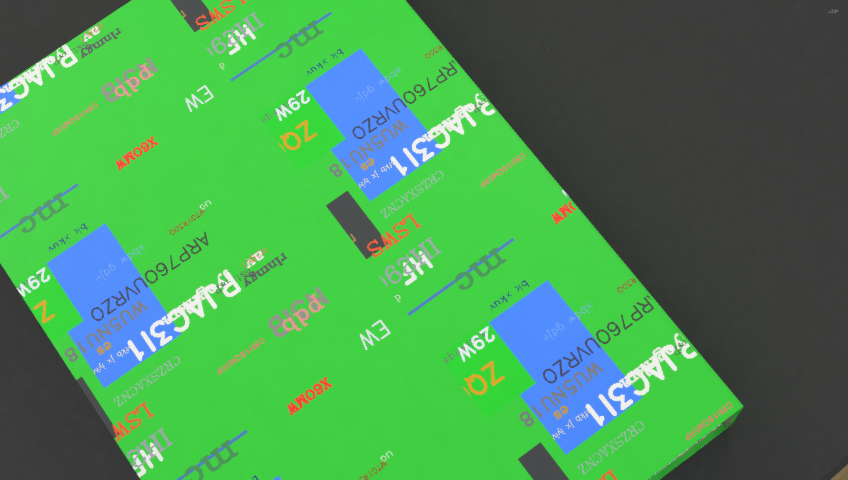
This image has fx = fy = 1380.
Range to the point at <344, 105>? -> about 17.4 inches
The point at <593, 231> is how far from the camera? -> about 16.6 inches
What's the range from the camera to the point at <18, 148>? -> about 17.6 inches
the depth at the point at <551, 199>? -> about 16.8 inches
